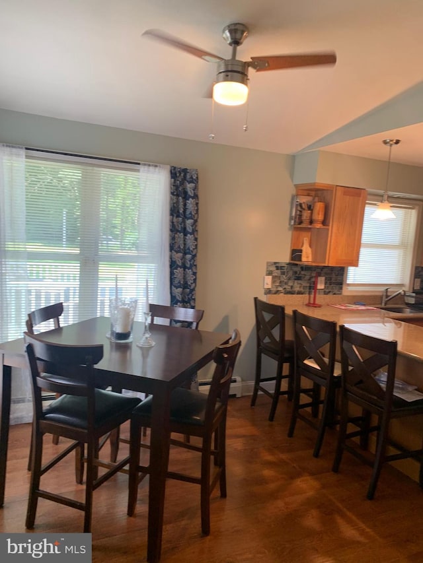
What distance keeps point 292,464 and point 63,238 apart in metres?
2.37

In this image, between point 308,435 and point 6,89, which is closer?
point 6,89

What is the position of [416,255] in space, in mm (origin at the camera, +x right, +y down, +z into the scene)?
(2400, -302, 4375)

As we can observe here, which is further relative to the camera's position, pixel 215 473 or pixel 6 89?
pixel 6 89

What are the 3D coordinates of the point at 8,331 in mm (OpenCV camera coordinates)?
(-1538, 381, 2832)

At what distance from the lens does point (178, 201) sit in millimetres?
3145

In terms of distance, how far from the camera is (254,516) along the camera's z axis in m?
2.03

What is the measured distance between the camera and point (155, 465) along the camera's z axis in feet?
5.46

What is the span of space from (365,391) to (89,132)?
2.75 meters

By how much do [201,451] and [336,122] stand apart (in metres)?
2.56

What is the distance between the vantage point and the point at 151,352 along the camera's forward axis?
2.03 m

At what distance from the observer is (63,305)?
2.71 meters

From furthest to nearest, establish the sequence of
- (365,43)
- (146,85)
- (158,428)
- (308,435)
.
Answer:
(308,435) > (146,85) > (365,43) > (158,428)

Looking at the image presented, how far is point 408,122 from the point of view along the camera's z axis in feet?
8.26

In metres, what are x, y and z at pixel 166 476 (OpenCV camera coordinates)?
(-0.21, 0.93, 1.77)

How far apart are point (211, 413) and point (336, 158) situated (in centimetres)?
263

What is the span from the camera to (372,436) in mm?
2744

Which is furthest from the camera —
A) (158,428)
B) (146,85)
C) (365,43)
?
(146,85)

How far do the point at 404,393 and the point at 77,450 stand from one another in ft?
6.60

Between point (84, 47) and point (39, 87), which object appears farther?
point (39, 87)

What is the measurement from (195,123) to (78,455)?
8.17 ft

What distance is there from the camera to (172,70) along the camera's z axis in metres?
2.29

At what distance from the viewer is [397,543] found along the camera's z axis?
1899mm
